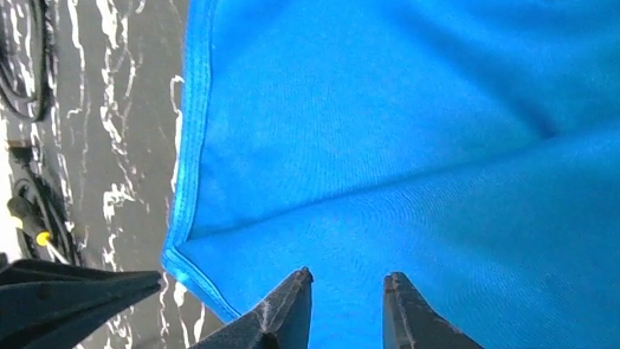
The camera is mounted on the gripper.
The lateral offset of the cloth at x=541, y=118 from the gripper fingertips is 61 millimetres to the right.
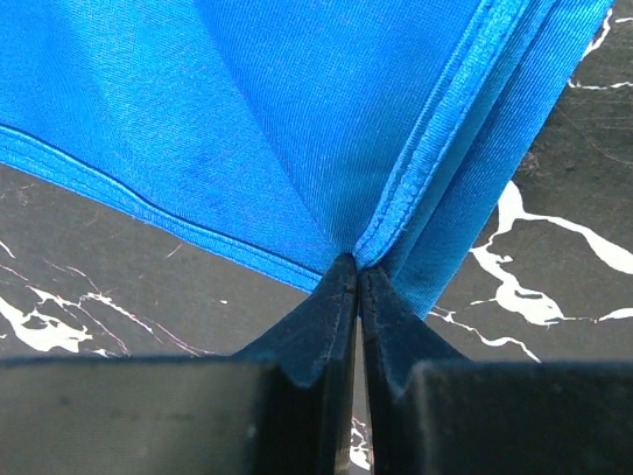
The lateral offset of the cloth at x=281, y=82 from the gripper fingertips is 18 millimetres to the left.
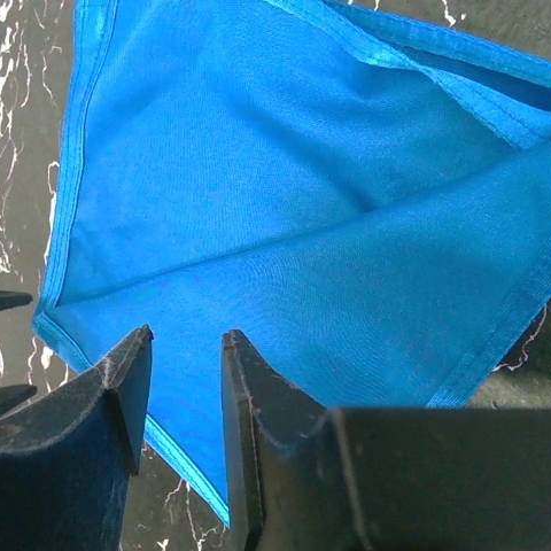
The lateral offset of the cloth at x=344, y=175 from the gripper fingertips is 59 millimetres to the right.
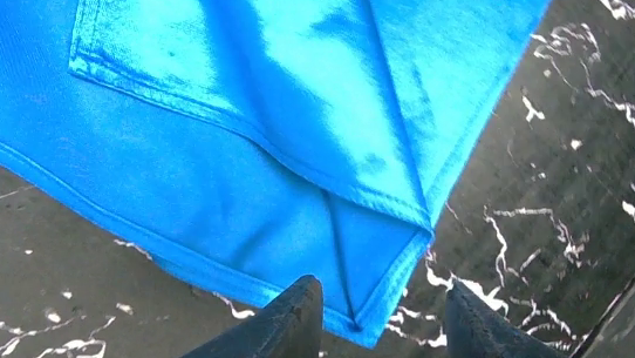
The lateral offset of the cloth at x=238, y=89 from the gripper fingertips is 59 millimetres to the left.
